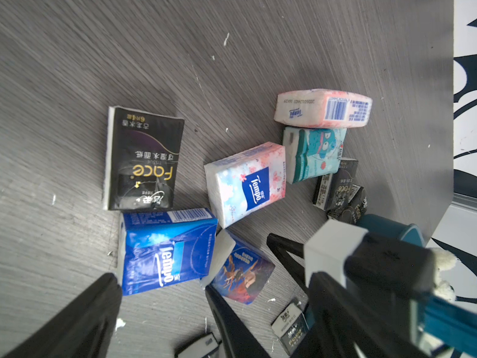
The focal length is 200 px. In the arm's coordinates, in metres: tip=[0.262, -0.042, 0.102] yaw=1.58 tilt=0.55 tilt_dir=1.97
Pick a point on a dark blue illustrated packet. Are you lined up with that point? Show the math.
Dark blue illustrated packet: pixel (242, 272)
Spot straight below the gripper: (163, 217)
Error right in the picture: about 0.069 m
Error up in the picture: about -0.067 m
Picture right, in the arm's axes = (cos(yaw), sin(yaw)) = (cos(1.58), sin(1.58)) = (-0.009, 1.000)
Picture up, in the arm's axes = (-sin(yaw), cos(yaw)) = (-1.000, -0.009)
Move = error right * picture right + error up * picture up = 0.069 * (-0.009, 1.000) + (-0.067) * (-1.000, -0.009) = (0.066, 0.070) m
Target = tip + move = (0.262, -0.042) + (0.066, 0.070) = (0.328, 0.028) m
Length of the move = sqrt(0.066^2 + 0.070^2) = 0.096 m
Lined up (within 0.02 m)? 0.096 >= 0.02, so no
